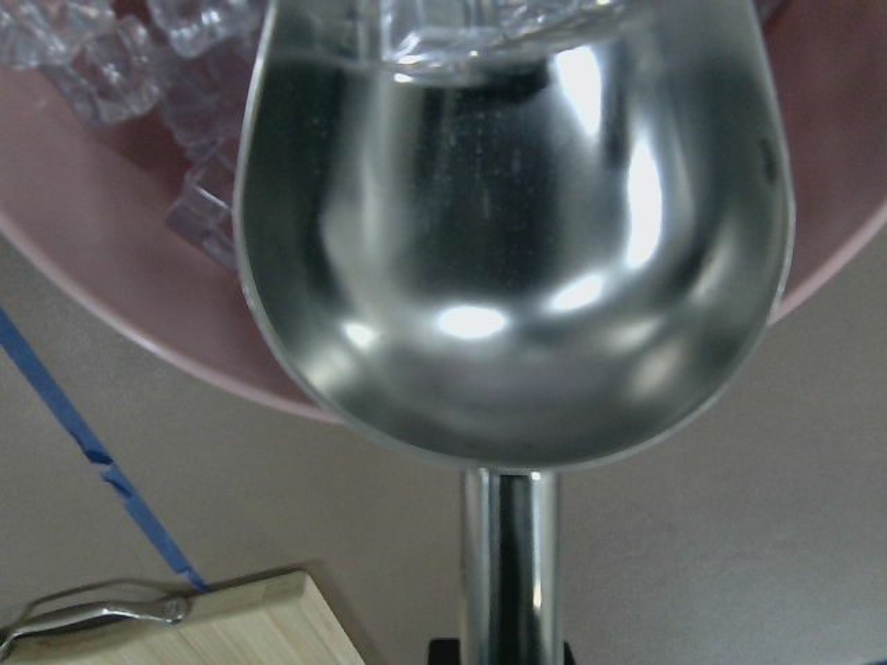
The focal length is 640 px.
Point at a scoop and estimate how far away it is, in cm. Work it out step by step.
Pixel: (513, 250)
Edges: (264, 332), (761, 332)
Span in pixels = 761 - 264 = 497 px
Physical span ~ 8.6 cm
Depth = focal length * physical span / span in pixels = 640 * 8.6 / 497 = 11.1 cm
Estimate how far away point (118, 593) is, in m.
0.325
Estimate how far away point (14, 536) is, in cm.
30.3
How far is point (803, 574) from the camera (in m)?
0.328
